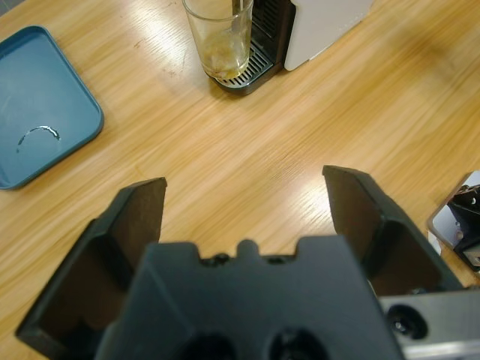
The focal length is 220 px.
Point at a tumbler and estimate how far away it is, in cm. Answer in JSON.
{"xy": [219, 34], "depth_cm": 22.8}
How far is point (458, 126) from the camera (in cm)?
31.4
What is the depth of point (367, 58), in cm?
33.7
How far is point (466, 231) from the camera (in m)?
0.272
